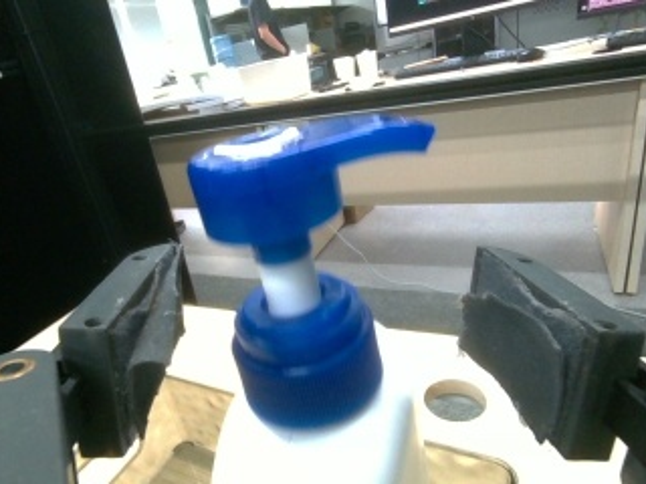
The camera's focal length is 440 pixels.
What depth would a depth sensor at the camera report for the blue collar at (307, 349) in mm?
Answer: 100 millimeters
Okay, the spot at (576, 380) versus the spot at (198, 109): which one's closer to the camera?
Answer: the spot at (576, 380)
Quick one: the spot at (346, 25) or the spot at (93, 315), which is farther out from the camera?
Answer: the spot at (346, 25)
